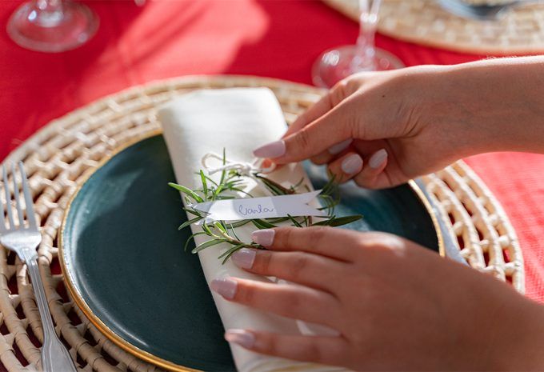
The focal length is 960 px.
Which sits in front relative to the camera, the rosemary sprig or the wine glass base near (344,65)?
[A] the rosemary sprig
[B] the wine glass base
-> [A]
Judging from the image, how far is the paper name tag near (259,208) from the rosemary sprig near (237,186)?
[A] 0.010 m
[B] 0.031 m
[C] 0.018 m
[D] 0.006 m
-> [B]
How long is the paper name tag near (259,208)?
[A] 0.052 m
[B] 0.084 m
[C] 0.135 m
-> [B]
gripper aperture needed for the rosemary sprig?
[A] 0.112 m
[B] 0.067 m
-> [B]
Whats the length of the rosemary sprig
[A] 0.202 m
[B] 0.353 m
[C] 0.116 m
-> [C]
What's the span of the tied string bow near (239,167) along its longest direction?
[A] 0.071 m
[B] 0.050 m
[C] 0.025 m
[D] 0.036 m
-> [B]
